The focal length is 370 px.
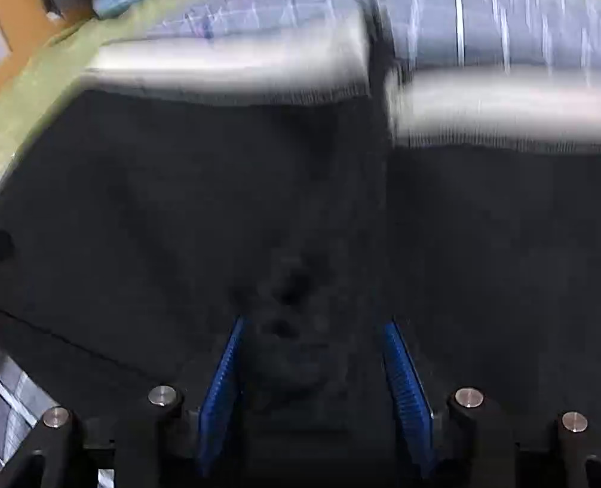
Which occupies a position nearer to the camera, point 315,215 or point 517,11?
point 315,215

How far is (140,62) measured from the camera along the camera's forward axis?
0.235 metres

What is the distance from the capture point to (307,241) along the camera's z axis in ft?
0.479

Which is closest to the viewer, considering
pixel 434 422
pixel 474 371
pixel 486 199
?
pixel 434 422

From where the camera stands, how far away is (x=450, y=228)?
0.461 feet

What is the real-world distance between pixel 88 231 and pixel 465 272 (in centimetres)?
17.8

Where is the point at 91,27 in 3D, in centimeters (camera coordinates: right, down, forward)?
(-40.9, -41.2, 53.4)

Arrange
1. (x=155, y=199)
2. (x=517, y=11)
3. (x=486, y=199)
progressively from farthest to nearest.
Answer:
1. (x=517, y=11)
2. (x=155, y=199)
3. (x=486, y=199)

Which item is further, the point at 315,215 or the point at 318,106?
the point at 318,106

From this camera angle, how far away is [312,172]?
0.550ft

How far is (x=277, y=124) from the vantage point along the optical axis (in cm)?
19.1

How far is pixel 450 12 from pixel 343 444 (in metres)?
0.334

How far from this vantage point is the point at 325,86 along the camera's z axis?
199 millimetres

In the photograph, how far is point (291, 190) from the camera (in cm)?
16.3

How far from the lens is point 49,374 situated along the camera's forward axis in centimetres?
12.4

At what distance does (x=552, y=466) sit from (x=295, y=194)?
0.140 m

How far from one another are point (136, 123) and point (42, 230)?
0.092 m

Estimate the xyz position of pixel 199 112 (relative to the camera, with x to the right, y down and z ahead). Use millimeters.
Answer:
(-62, -80, 209)

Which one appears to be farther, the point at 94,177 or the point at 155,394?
the point at 94,177

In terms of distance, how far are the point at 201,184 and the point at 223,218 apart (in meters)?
0.027

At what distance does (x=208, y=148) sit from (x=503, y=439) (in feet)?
0.603

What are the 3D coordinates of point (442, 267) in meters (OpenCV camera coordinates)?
(0.053, 0.009, 0.132)

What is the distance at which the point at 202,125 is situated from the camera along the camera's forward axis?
0.202 meters
